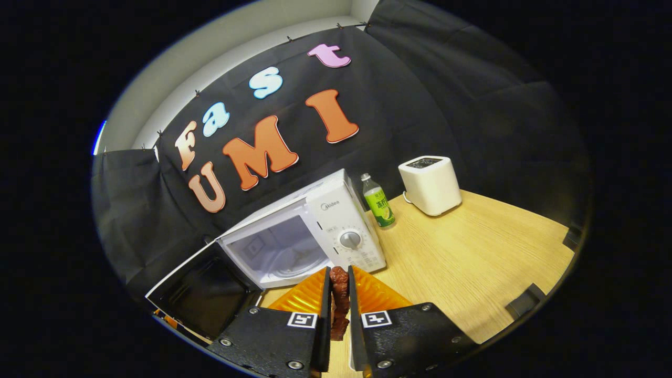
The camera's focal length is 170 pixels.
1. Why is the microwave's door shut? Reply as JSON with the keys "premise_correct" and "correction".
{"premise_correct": false, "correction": "The microwave's door is not shut; it is open."}
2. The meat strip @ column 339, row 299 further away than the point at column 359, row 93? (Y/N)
N.
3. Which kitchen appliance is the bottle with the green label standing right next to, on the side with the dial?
The bottle is standing next to the white microwave.
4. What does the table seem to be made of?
The table seems to be made of light-coloured wood.
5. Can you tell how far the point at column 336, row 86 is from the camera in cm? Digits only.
64.1
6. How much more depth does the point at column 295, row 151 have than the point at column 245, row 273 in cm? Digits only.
31.1
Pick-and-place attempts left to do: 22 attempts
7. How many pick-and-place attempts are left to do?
There are 22 attempts left to do.
